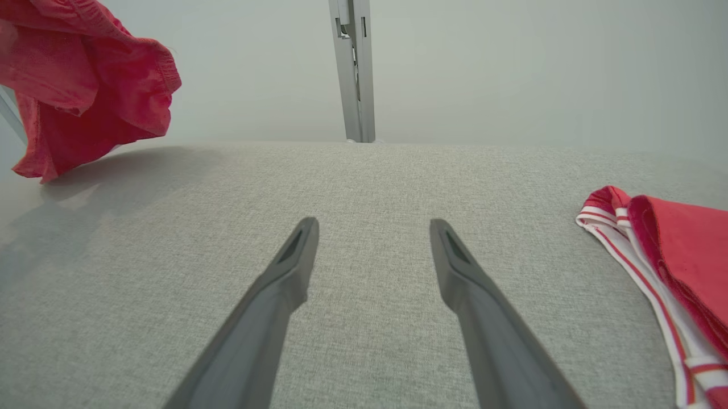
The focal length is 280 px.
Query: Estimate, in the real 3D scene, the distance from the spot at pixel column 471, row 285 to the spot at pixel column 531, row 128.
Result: about 66.6 centimeters
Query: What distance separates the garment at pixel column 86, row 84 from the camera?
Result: about 28.5 centimeters
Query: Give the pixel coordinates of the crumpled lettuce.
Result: can't see any crumpled lettuce
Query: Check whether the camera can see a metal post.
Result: yes
